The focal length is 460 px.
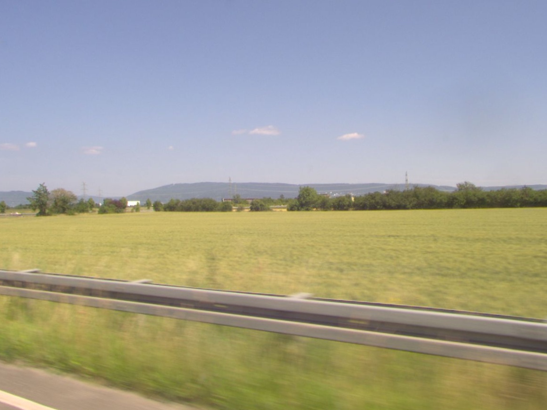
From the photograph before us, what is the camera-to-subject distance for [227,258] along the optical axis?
69.0ft

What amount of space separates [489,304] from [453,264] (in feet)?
28.3

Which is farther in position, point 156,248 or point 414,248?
point 156,248

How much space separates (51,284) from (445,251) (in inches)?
814

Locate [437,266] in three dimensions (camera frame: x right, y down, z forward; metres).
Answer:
(6.41, 2.29, 18.17)

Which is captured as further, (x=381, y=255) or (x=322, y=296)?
(x=381, y=255)

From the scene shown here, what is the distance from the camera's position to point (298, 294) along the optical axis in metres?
11.5

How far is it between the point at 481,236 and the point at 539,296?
2158cm

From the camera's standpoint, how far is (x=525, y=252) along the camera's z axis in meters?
21.3

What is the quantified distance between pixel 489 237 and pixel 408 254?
1117cm

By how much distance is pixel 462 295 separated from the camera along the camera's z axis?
11.3 meters

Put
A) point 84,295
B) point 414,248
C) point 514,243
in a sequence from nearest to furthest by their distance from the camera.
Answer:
point 84,295
point 414,248
point 514,243

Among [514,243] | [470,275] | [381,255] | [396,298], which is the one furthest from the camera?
[514,243]

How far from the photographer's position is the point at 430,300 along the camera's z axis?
10351mm

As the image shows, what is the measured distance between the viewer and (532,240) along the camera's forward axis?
27841mm

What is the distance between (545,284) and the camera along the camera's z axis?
13209 mm

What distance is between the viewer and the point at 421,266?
17865 mm

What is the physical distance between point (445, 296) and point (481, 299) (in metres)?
1.01

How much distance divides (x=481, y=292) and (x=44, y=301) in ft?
32.4

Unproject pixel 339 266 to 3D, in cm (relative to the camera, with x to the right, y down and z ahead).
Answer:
(267, 236, 1864)

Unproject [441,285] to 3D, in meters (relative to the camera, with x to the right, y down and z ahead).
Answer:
(4.74, 2.20, 13.12)

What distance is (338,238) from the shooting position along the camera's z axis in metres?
31.7
